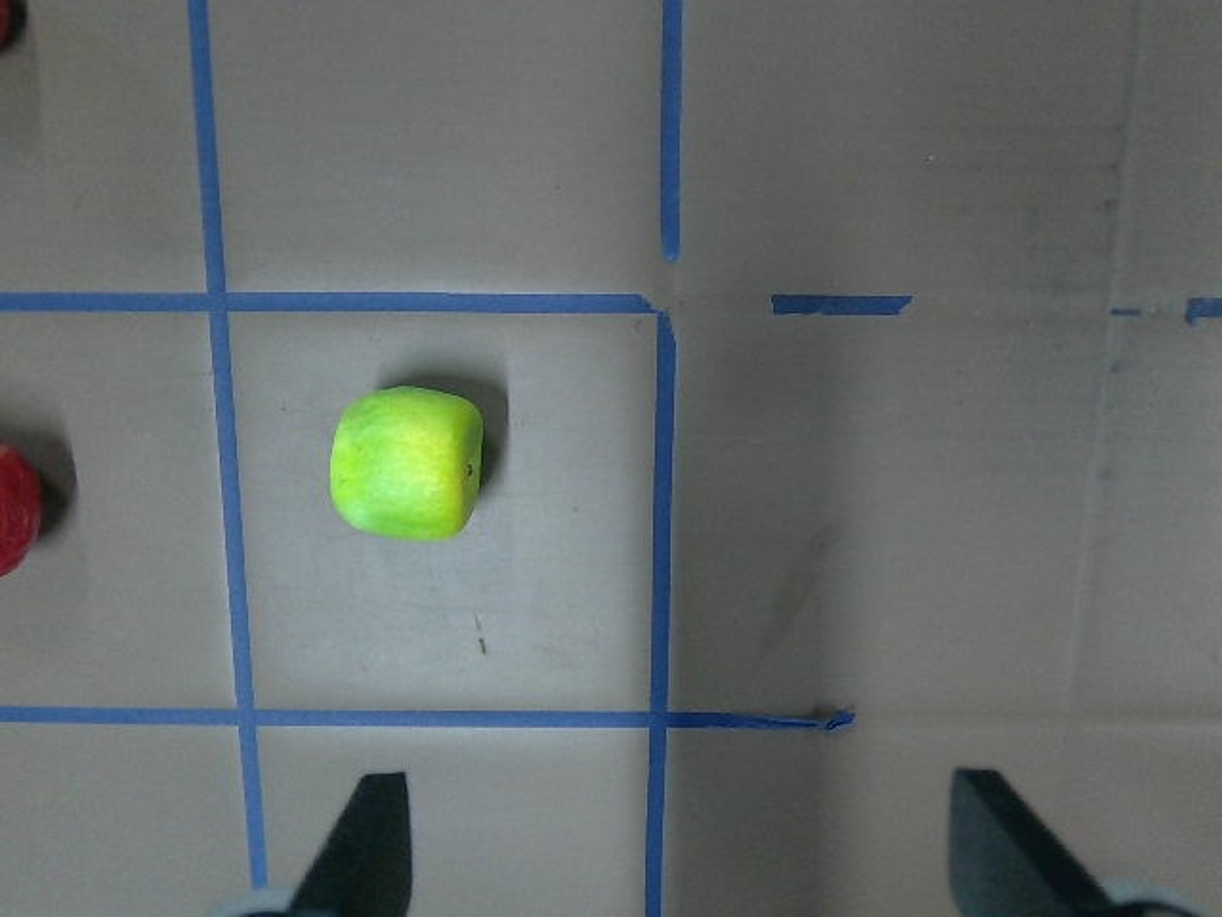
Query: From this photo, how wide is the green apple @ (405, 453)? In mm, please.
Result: Around 71 mm.
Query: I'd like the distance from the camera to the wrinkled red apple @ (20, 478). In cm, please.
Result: Around 46.1 cm.
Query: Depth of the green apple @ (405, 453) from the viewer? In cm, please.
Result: Around 41.8 cm.
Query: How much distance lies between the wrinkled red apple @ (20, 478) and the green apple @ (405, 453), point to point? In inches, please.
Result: Around 8.6 in.
